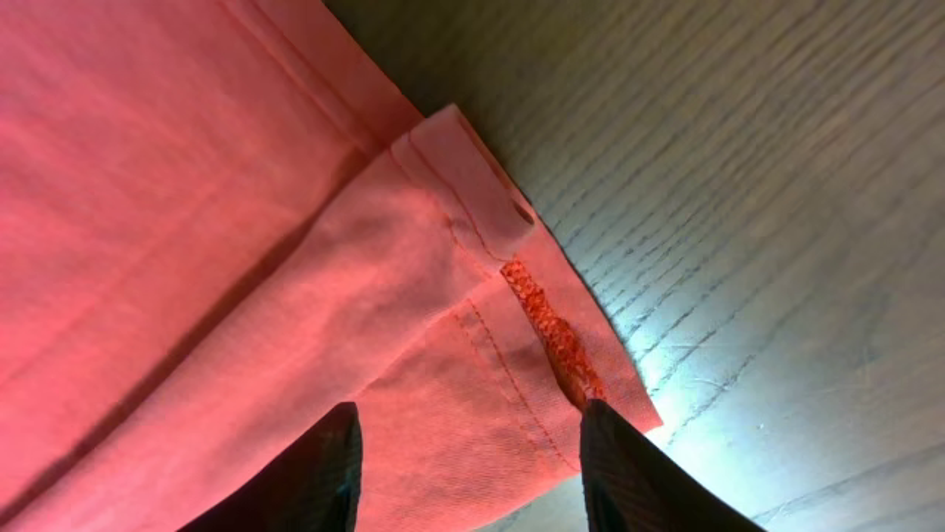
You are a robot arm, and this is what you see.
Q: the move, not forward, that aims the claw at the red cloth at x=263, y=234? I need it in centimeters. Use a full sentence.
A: The in-plane displacement between the gripper axis and the red cloth amounts to 5.9 cm left and 2.2 cm up.
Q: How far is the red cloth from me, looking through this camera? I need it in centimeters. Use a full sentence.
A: In camera coordinates, the red cloth has a depth of 13.7 cm.
